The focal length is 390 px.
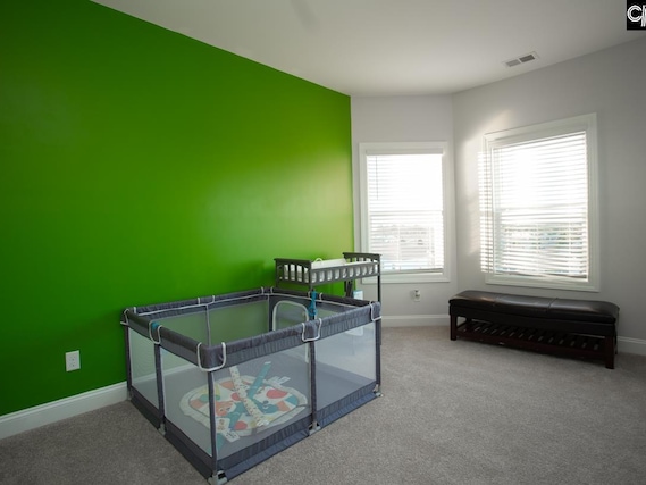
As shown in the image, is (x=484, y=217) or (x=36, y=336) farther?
(x=484, y=217)

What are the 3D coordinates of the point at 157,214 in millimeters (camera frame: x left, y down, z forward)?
(1153, -197, 2675)

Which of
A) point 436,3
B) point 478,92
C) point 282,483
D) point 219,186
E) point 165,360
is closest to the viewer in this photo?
point 282,483

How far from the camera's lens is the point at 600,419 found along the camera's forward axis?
2.15 meters

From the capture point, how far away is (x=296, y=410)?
2.04 m

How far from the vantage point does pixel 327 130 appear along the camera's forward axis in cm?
396

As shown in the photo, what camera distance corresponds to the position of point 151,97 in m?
2.66

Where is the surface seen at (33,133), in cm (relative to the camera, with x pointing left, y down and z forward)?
(163, -62, 217)

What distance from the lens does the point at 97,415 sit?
231cm

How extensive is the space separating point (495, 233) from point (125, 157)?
3.40 meters

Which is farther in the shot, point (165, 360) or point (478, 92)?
point (478, 92)

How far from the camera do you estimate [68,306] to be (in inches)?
90.0

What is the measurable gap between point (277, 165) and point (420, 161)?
167 centimetres

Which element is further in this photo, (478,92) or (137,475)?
(478,92)

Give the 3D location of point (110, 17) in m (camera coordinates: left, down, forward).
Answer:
(1.36, -1.44, 2.46)

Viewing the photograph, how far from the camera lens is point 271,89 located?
3421mm

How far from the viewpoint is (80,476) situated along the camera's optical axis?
175 cm

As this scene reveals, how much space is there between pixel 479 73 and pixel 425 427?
10.4 ft

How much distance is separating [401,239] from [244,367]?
274cm

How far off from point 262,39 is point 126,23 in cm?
92

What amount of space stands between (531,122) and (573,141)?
0.41 metres

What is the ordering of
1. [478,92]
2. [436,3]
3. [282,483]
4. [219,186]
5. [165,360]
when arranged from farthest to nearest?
[478,92] > [219,186] > [436,3] > [165,360] > [282,483]

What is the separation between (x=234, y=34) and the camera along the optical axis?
9.28 feet
